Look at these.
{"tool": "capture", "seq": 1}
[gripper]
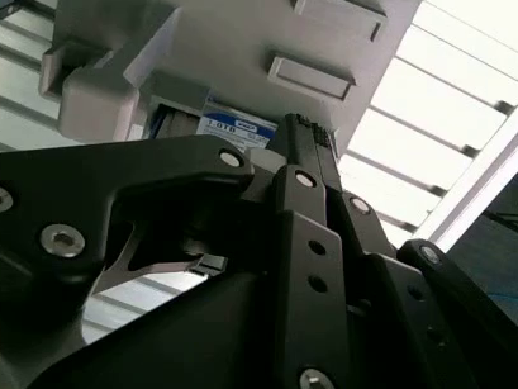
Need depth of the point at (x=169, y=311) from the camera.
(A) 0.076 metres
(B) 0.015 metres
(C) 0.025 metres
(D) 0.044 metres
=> (A)
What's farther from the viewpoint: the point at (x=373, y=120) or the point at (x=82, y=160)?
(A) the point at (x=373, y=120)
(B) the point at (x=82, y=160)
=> (A)
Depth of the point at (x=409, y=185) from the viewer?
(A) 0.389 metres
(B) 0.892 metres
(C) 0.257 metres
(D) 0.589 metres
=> (A)
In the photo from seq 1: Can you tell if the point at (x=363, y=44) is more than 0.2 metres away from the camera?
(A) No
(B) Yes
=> (B)
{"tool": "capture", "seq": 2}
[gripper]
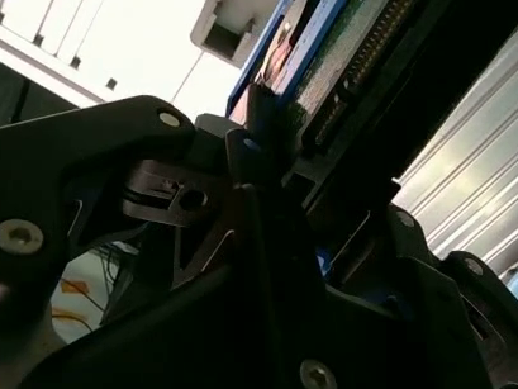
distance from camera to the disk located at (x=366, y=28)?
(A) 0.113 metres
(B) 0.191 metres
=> (A)
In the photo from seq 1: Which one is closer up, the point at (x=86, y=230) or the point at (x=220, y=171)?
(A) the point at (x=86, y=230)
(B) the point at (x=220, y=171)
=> (A)
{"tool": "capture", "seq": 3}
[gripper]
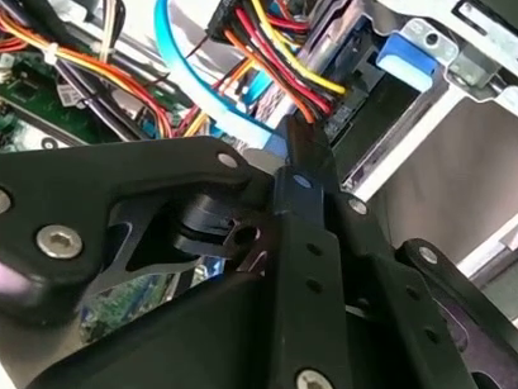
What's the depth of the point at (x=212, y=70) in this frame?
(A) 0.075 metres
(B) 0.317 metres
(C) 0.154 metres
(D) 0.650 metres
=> (B)
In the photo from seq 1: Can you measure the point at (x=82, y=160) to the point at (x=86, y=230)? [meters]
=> 0.020 metres.
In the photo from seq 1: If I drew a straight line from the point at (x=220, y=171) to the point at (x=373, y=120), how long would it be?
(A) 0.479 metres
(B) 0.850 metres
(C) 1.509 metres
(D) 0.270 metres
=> (D)
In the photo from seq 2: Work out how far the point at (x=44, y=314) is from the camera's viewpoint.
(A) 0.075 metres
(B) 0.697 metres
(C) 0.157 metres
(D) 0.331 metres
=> (A)
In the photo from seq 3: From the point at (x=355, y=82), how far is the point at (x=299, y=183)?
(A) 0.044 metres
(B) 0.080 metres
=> (A)
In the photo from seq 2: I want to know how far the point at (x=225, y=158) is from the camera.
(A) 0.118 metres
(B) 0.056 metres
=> (A)
